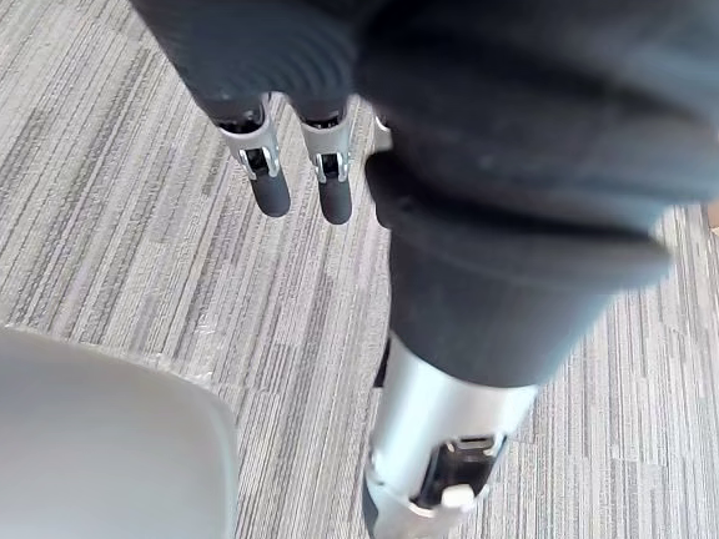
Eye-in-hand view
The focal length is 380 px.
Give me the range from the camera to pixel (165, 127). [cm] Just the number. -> 61.9
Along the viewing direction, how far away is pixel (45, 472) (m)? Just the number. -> 0.143
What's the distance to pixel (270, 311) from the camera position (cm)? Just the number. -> 62.1
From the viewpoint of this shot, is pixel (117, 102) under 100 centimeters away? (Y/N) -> Y.
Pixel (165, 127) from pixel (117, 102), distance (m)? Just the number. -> 0.067
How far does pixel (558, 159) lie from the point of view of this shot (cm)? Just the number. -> 4.4
